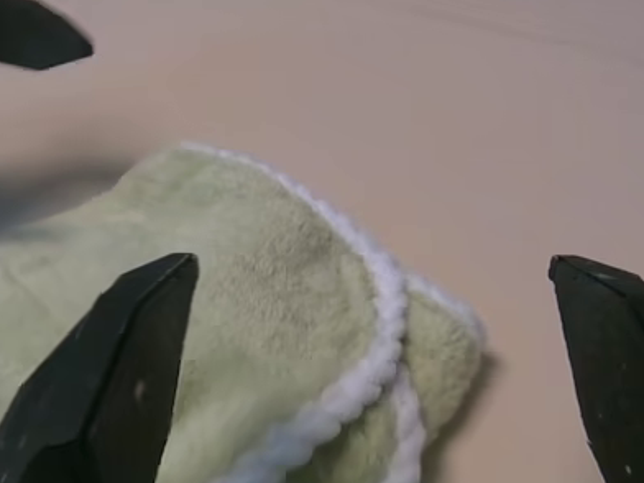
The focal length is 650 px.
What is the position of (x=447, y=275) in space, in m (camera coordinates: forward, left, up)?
(0.237, -0.046, -0.012)

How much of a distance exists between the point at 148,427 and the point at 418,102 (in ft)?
0.94

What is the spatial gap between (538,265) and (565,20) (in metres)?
0.26

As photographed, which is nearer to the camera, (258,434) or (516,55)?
(258,434)

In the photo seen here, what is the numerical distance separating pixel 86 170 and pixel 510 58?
253 millimetres

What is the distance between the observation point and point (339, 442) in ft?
0.53

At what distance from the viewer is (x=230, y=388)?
16.8cm

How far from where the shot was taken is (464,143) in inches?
12.28

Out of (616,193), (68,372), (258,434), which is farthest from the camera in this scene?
(616,193)

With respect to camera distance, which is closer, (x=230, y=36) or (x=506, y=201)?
(x=506, y=201)

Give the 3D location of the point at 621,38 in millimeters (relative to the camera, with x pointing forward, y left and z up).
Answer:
(403, -187, 127)

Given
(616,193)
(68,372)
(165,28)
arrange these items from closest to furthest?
(68,372), (616,193), (165,28)

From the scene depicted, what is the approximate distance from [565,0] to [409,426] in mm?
405

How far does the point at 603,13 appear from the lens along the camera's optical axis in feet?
1.44

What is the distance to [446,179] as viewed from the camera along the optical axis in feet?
0.94

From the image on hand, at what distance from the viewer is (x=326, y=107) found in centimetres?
35.2

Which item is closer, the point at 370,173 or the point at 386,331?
the point at 386,331

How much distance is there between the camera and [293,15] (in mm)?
480

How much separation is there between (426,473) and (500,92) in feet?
0.79

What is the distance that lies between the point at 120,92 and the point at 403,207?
0.20 m

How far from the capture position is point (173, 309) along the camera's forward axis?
10.7cm

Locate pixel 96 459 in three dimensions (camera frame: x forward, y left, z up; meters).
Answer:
(0.077, 0.027, -0.026)

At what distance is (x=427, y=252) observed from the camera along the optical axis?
0.25 m
